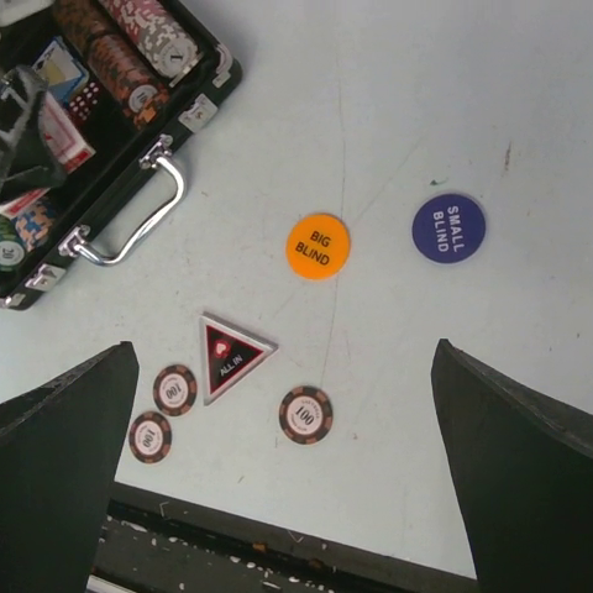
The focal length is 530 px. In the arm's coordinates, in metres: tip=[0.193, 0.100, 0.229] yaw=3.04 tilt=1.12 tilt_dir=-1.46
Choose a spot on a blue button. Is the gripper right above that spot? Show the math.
Blue button: pixel (447, 227)
Spot straight below the gripper: (421, 377)
Error right in the picture ≈ 0.022 m
Error up in the picture ≈ 0.098 m
Picture right, in the arm's axes = (cos(yaw), sin(yaw)) = (cos(3.04), sin(3.04)) = (-0.995, 0.101)
Picture up, in the arm's axes = (-sin(yaw), cos(yaw)) = (-0.101, -0.995)
Move = error right * picture right + error up * picture up = 0.022 * (-0.995, 0.101) + 0.098 * (-0.101, -0.995) = (-0.032, -0.095) m
Goal = tip + move = (0.193, 0.100) + (-0.032, -0.095) = (0.161, 0.005) m
Distance to move = sqrt((-0.032)^2 + (-0.095)^2) = 0.100 m
Lined up (within 0.02 m)? 0.100 >= 0.02, so no
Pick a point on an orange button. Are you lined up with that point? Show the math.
Orange button: pixel (316, 246)
Spot straight below the gripper: (421, 377)
Error right in the picture ≈ -0.071 m
Error up in the picture ≈ 0.095 m
Picture right, in the arm's axes = (cos(yaw), sin(yaw)) = (cos(3.04), sin(3.04)) = (-0.995, 0.101)
Picture up, in the arm's axes = (-sin(yaw), cos(yaw)) = (-0.101, -0.995)
Move = error right * picture right + error up * picture up = -0.071 * (-0.995, 0.101) + 0.095 * (-0.101, -0.995) = (0.061, -0.102) m
Goal = tip + move = (0.193, 0.100) + (0.061, -0.102) = (0.254, -0.002) m
Distance to move = sqrt(0.061^2 + (-0.102)^2) = 0.119 m
Lined up (within 0.02 m)? 0.119 >= 0.02, so no
